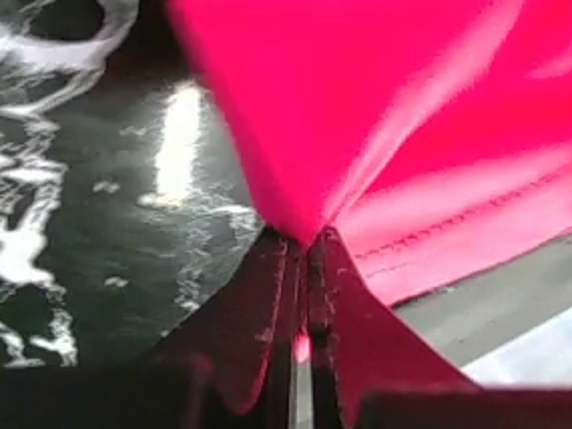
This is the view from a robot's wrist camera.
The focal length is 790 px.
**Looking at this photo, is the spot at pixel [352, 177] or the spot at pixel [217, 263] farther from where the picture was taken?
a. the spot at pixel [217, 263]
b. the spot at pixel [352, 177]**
a

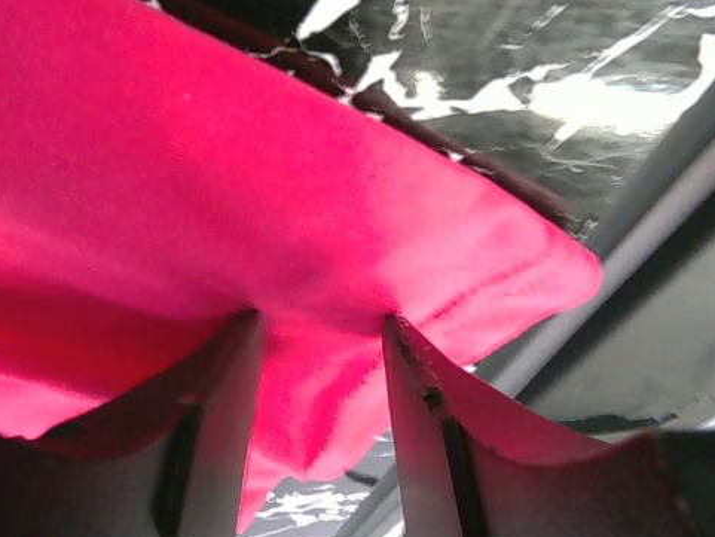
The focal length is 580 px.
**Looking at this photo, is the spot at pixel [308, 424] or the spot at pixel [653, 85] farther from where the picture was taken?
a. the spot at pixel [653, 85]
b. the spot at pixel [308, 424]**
b

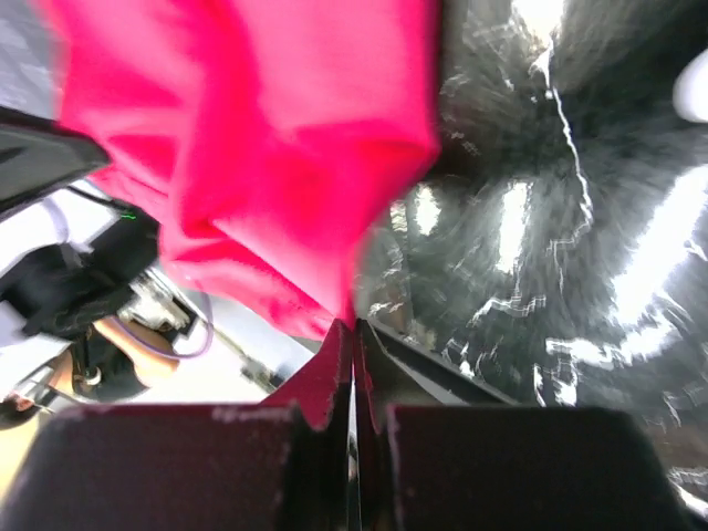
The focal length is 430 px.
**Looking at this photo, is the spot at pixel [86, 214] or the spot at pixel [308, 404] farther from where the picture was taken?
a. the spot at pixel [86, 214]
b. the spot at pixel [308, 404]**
a

